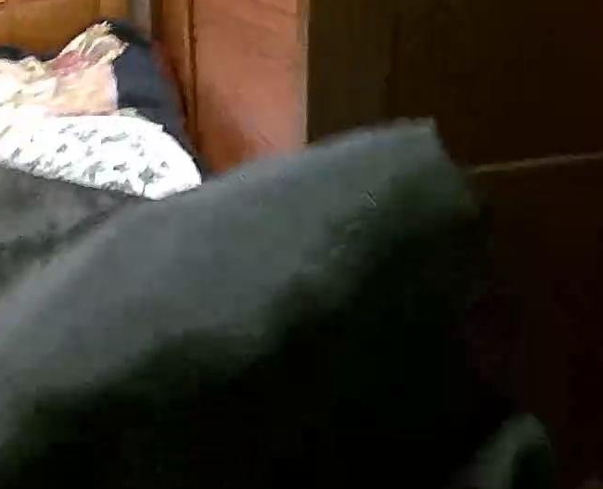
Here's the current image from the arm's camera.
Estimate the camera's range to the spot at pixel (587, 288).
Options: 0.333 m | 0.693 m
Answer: 0.693 m
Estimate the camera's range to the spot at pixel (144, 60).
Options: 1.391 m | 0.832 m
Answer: 1.391 m
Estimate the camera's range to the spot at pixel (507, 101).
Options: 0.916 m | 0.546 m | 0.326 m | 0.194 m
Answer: 0.546 m
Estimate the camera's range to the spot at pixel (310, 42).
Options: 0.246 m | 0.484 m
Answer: 0.484 m
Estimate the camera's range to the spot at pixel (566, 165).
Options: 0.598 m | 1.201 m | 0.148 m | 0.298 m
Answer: 0.598 m
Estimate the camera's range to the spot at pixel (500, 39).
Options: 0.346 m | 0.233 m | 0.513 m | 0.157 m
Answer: 0.513 m
